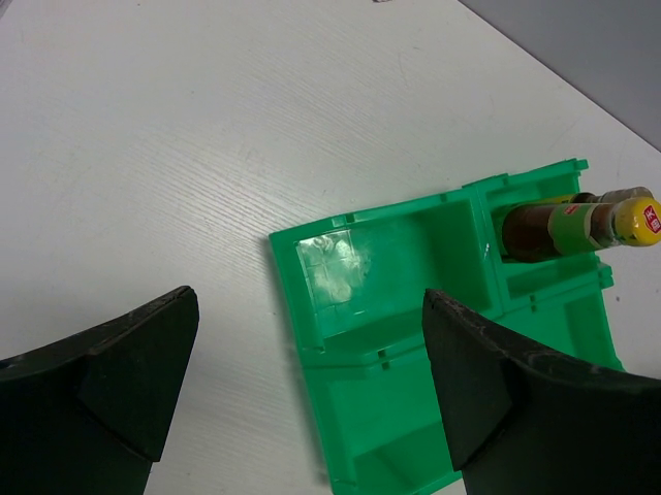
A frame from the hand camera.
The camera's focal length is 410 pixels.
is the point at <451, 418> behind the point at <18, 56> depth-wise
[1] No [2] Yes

[1]

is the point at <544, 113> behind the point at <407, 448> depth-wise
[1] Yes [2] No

[1]

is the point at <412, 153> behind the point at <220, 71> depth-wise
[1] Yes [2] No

[1]

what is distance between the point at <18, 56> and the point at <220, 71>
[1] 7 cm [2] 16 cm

[2]

